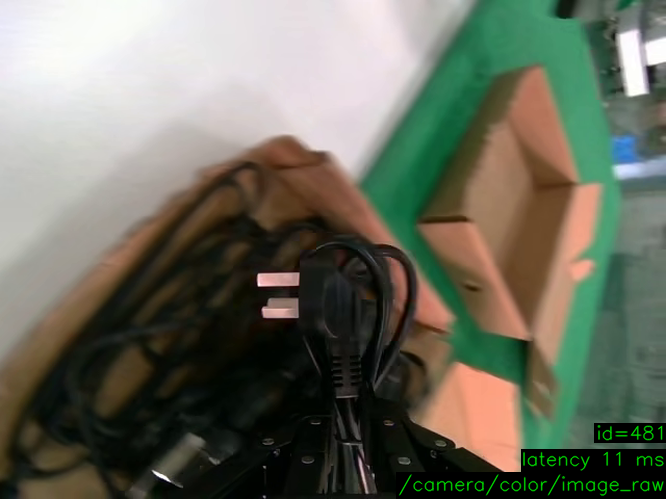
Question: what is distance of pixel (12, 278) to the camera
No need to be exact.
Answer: 0.18 m

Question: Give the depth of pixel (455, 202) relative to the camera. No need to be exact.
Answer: 0.35 m

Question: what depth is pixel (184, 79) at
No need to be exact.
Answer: 0.23 m

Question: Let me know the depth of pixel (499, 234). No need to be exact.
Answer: 0.49 m

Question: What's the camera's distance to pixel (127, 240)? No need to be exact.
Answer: 0.20 m

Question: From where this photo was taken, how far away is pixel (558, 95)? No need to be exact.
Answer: 0.63 m

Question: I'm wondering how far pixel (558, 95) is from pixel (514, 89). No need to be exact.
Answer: 0.28 m

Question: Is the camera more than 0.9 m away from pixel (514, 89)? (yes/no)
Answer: No

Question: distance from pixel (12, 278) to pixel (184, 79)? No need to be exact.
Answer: 0.14 m

